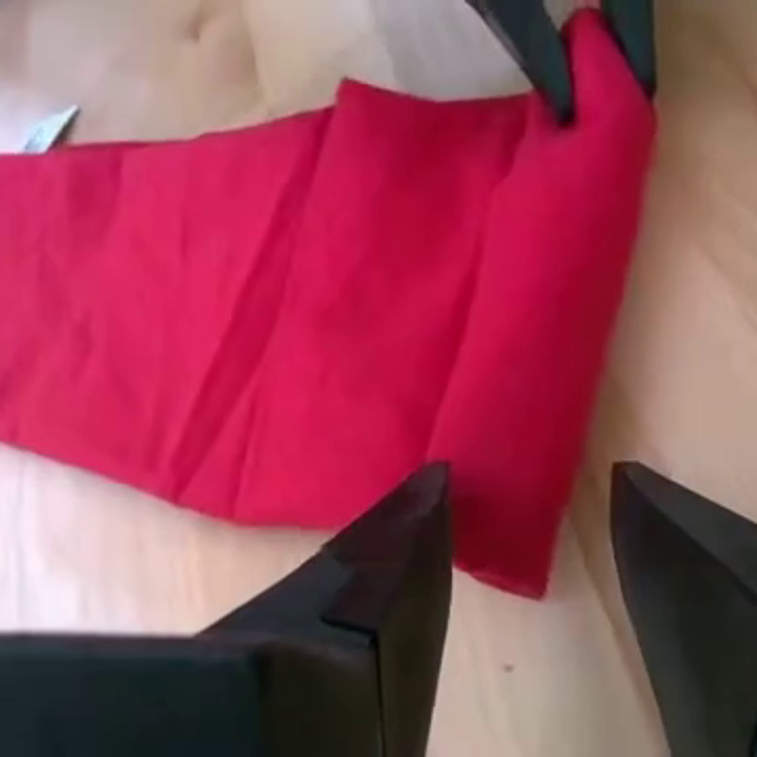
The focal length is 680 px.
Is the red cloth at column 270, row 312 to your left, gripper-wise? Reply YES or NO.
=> YES
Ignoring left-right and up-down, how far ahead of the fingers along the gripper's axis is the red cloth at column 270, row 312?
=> Approx. 9.9 cm.
